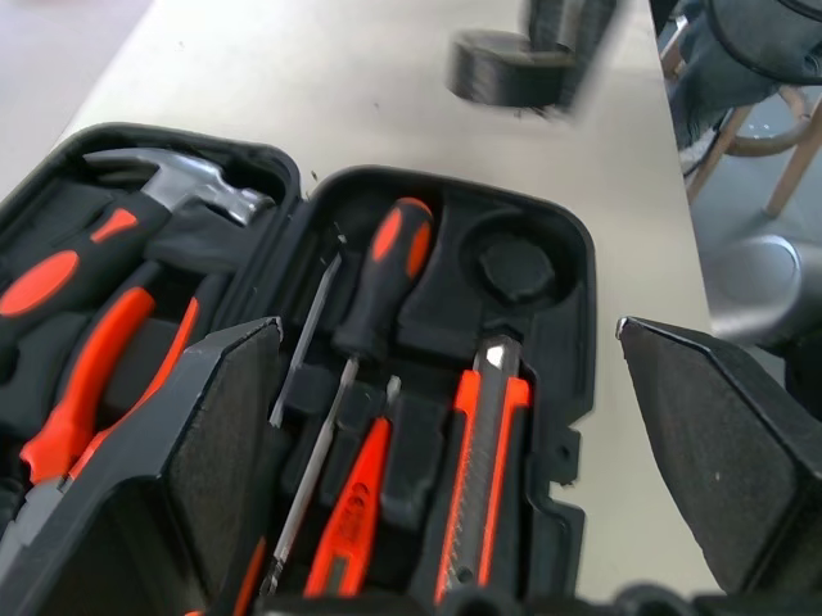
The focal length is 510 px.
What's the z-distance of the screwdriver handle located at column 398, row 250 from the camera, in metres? Approximately 0.221 m.
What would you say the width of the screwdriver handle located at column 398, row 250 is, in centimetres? I'd estimate 2.2 cm.
